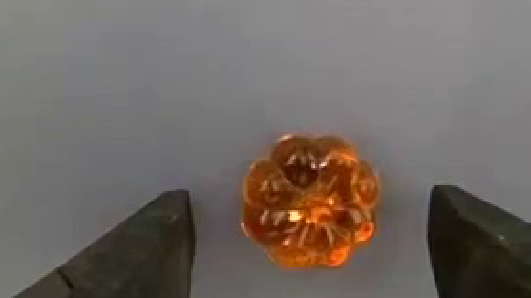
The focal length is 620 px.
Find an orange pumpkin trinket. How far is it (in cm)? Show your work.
Pixel: (310, 201)
Endpoints: (241, 201), (379, 201)
Size in the image = 379 - 241 = 138 px
True size: about 2.2 cm
Distance = focal length * true size / size in the image = 620 * 2.2 / 138 = 9.9 cm
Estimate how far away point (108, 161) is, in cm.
10.2
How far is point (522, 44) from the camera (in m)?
0.107
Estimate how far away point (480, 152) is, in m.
0.109
